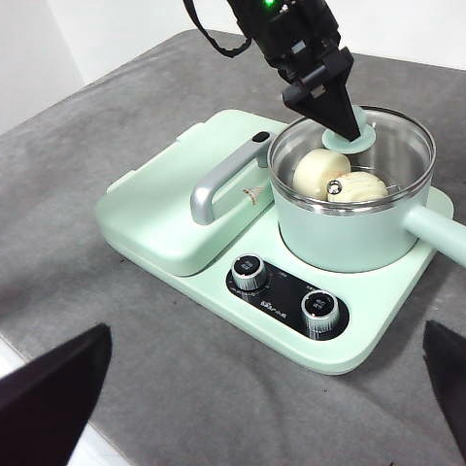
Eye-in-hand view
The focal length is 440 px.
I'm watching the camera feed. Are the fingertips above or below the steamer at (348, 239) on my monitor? Below.
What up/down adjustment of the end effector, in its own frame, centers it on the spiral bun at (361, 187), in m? 0.037 m down.
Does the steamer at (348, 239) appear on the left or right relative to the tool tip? Right.
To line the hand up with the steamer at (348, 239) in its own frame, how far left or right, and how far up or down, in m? 0.073 m to the right, then 0.078 m down.
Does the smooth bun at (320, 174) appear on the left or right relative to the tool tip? Right.
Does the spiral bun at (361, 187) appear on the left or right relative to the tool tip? Right.
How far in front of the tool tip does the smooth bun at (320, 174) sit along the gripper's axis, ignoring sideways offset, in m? 0.328 m.
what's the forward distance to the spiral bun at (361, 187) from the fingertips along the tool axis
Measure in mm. 291 mm.
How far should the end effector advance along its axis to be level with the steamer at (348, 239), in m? 0.264 m.
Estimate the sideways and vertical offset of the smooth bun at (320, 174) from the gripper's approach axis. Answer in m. 0.054 m to the right, then 0.033 m down.
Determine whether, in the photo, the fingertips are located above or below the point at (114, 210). Below.
